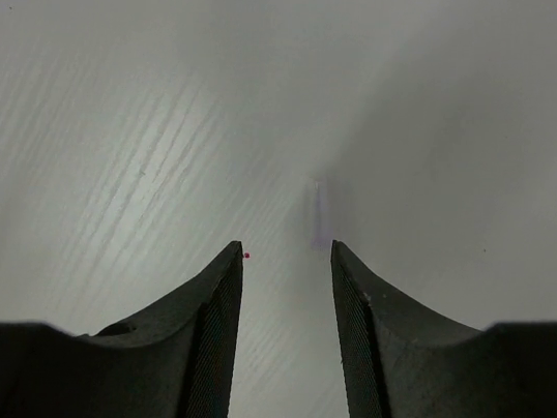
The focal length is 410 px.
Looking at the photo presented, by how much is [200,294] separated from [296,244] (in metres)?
0.111

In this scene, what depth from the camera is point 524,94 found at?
0.615 feet

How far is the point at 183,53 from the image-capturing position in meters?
0.189

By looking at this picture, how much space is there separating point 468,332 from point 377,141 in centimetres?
13.4

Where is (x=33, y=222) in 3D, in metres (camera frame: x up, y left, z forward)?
(-0.007, 0.124, 0.207)

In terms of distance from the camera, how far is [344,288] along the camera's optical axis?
0.112 metres

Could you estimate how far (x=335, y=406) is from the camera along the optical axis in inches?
8.68

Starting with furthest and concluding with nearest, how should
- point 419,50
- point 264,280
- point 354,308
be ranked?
point 264,280 → point 419,50 → point 354,308

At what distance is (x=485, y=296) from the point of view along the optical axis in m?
0.206

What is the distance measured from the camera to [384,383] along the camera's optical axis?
0.065 meters

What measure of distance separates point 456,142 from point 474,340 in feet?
0.566

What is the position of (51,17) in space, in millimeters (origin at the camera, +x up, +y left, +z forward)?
(90, 107, 188)

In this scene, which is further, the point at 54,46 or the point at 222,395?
the point at 54,46

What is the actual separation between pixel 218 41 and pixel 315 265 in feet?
0.388

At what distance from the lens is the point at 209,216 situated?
0.667 ft

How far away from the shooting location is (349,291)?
101mm

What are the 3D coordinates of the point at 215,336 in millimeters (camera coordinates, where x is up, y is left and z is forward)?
(-30, 15, 96)

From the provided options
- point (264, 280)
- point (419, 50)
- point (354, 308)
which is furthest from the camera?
point (264, 280)

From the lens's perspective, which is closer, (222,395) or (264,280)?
(222,395)

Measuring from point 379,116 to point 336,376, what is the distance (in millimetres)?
137

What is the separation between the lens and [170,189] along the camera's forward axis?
0.661 feet

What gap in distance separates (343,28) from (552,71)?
4.02 inches

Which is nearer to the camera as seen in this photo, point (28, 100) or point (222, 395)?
point (222, 395)
